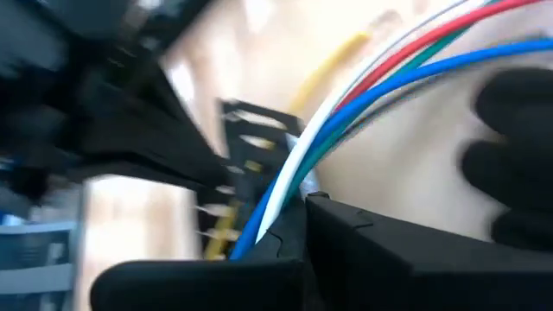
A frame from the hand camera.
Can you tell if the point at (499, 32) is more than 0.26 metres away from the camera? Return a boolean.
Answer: false
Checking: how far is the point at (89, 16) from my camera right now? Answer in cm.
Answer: Somewhere near 8.6 centimetres.
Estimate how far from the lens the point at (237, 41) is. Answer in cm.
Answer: It's about 25.6 centimetres away.
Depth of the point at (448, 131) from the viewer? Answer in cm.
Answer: Depth: 12.8 centimetres.
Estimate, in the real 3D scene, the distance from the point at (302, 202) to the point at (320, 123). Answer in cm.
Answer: Somewhere around 2.9 centimetres.
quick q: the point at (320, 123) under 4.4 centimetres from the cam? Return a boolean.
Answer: false
